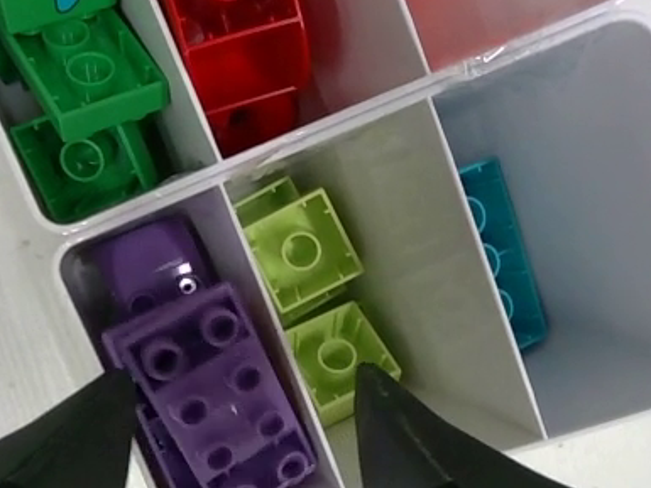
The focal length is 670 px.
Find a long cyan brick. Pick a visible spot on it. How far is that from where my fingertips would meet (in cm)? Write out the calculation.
Where the fingertips would meet: at (243, 380), depth ≈ 14.9 cm
Long cyan brick: at (504, 247), depth ≈ 22.2 cm
Ahead = object depth - fingertip depth = 22.2 - 14.9 = 7.3 cm
Right of the fingertips ≈ 8.4 cm
Down from the fingertips ≈ -3.5 cm
Total distance = √(ahead² + right² + down²) = √(7.3² + 8.4² + (-3.5)²) = 11.7 cm
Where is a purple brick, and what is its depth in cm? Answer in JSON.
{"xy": [213, 382], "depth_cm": 16.9}
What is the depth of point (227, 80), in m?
0.178
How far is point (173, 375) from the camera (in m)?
0.167
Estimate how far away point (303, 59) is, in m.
0.176
